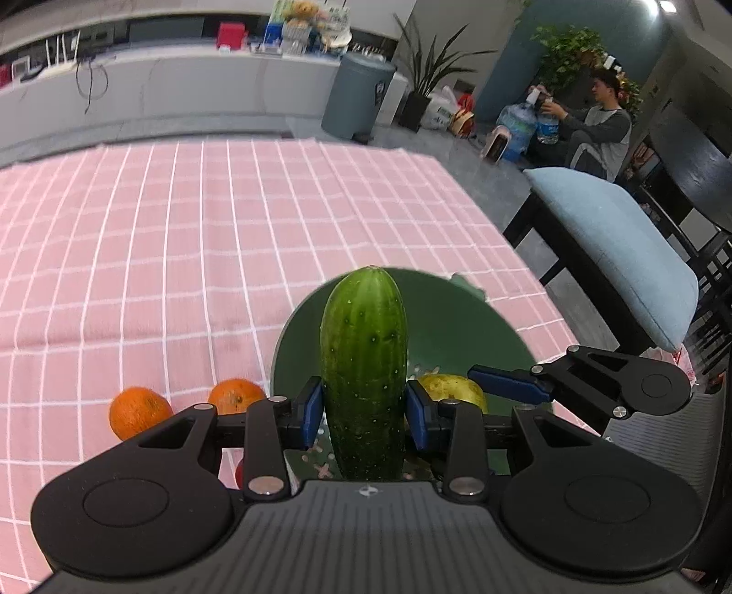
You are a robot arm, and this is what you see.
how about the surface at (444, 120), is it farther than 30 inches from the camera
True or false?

true

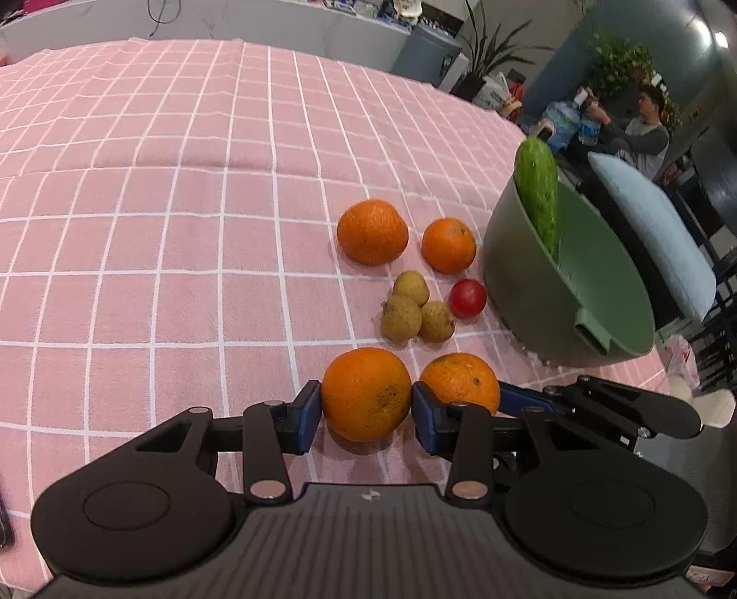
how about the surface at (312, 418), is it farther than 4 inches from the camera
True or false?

true

